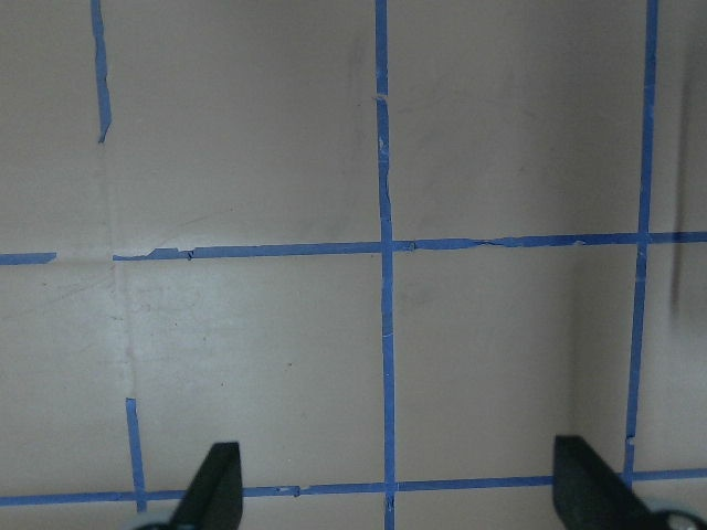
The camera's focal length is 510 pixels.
what is distance of the spot at [463, 110] to the camera
No need to be exact. about 45 centimetres
Find the depth of the spot at [608, 395]. No need to be exact. about 49 centimetres
What's the distance from my viewpoint to the spot at [655, 155]? No need to be exact. about 46 centimetres
dist the spot at [590, 306] to the spot at [608, 395]? No need to be exact. about 9 centimetres
Length of the straight line joining the spot at [687, 139] and the spot at [655, 155]? No need to be exact. about 3 centimetres
Estimate the distance between the camera and the spot at [687, 139]. No need to be exact. about 46 centimetres
What's the length of the vector from the spot at [221, 392] to the spot at [463, 110]? No need to be exact. about 34 centimetres
